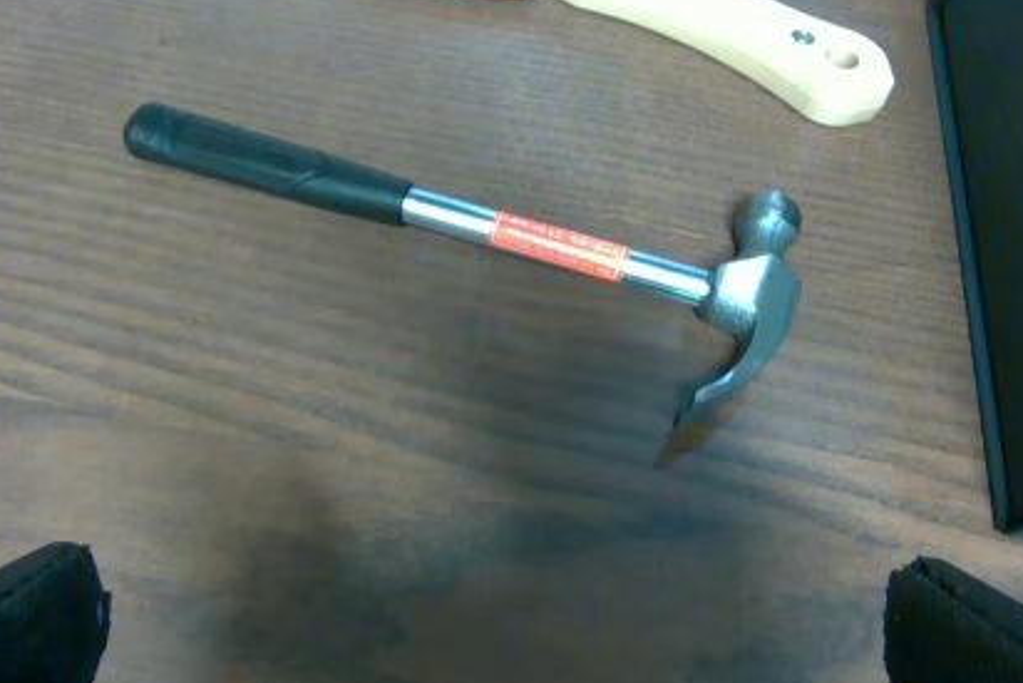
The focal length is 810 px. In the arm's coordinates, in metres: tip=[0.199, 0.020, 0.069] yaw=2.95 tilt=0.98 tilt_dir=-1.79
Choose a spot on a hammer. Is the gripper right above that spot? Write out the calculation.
Hammer: pixel (738, 296)
Where the gripper would land: (479, 673)
Error right in the picture ~ 0.060 m
Error up in the picture ~ 0.083 m
Picture right, in the arm's axes = (cos(yaw), sin(yaw)) = (cos(2.95), sin(2.95)) = (-0.982, 0.190)
Picture up, in the arm's axes = (-sin(yaw), cos(yaw)) = (-0.190, -0.982)
Move = error right * picture right + error up * picture up = 0.060 * (-0.982, 0.190) + 0.083 * (-0.190, -0.982) = (-0.075, -0.070) m
Target = tip + move = (0.199, 0.020) + (-0.075, -0.070) = (0.124, -0.050) m
Length of the move = sqrt((-0.075)**2 + (-0.070)**2) = 0.103 m
Lined up (within 0.02 m)? 0.103 >= 0.02, so no
